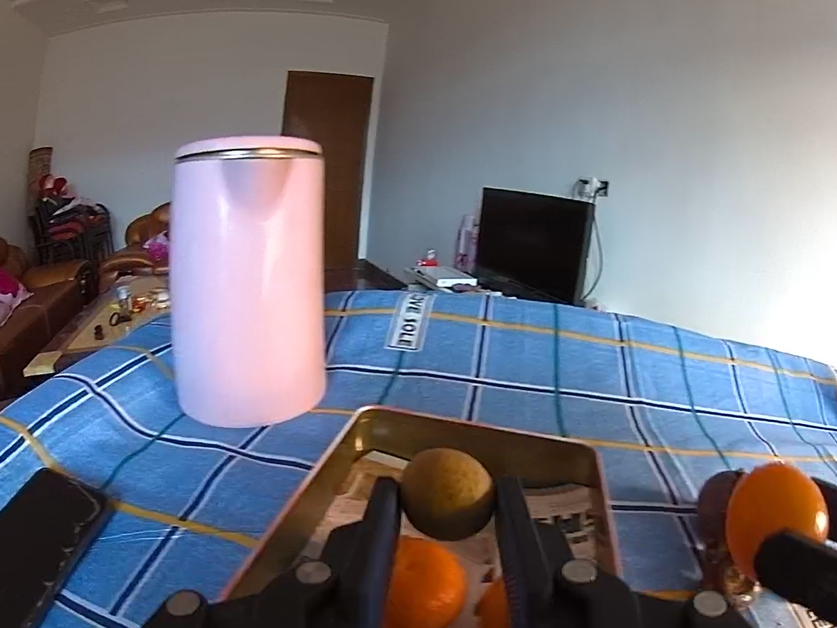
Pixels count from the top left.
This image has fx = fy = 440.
Q: With the camera turning rightward, would whatever is at the centre of the current view leave the shot earlier or later than the tall pink kettle @ column 246, row 214?
A: later
Q: After rotating the frame by 180°, which direction from the tall pink kettle @ column 246, row 214, left or right, would you look to find the orange @ column 773, row 497?
A: left
Q: If you pull the blue checked cloth @ column 674, row 408 toward the centre of the photo, on which side of it are you, left or right?
A: left
Q: If a depth cutoff kept only the closer of the tall pink kettle @ column 246, row 214 and the orange @ column 773, row 497, would the tall pink kettle @ column 246, row 214 be kept?
A: no
Q: Would panning the wrist camera slightly left bring the orange @ column 773, row 497 nearer the image centre?
A: no
